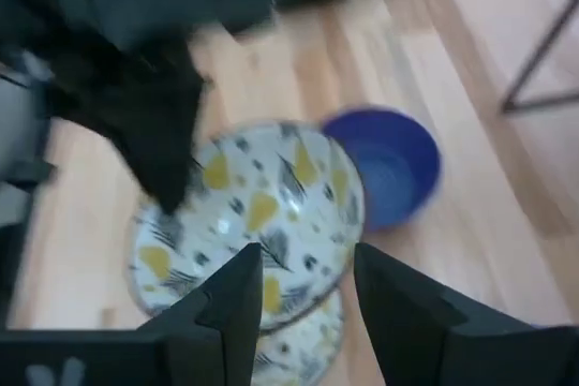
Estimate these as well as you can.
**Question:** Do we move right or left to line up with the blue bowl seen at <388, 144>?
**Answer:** right

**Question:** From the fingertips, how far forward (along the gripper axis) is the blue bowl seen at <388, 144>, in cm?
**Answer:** 23.3

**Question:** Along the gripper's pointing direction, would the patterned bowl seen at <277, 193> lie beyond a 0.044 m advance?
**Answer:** Yes

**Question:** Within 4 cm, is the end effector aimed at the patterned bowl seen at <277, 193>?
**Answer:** Yes

